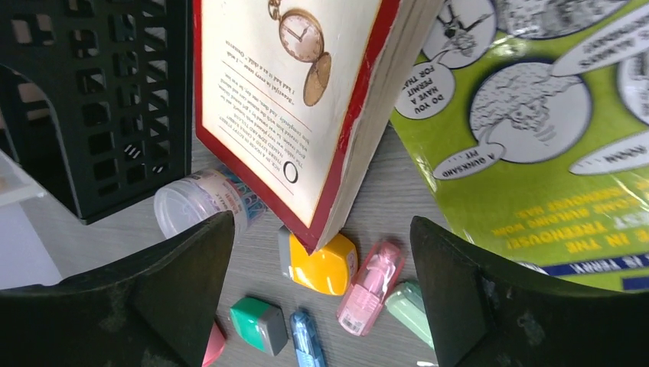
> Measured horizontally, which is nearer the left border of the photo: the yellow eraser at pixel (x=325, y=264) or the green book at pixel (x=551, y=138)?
The yellow eraser
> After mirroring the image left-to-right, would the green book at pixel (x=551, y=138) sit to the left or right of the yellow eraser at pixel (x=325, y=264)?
Left
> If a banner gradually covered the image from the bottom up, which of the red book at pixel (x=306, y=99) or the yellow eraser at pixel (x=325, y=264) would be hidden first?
The yellow eraser
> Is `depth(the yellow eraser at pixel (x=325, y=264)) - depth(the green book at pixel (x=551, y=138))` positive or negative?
Positive
